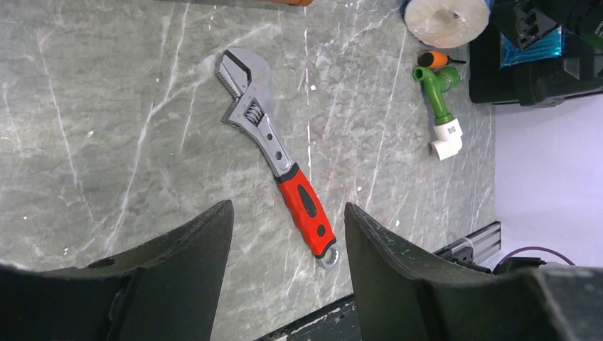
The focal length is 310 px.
If the image were rotated 90 degrees clockwise, would the green tap fitting at pixel (442, 81) be below or above the orange handle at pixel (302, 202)?
Below
Which way should the green tap fitting at pixel (442, 81) slide to reach the nearer side edge of the photo, left or right?
Right
To tow the orange handle over to the small white fitting at pixel (446, 145), which way should the robot drag it, left or right?
Right
If a loop walks image rows from top to bottom, which of the orange handle or the green tap fitting at pixel (442, 81) does it hit first?
The green tap fitting
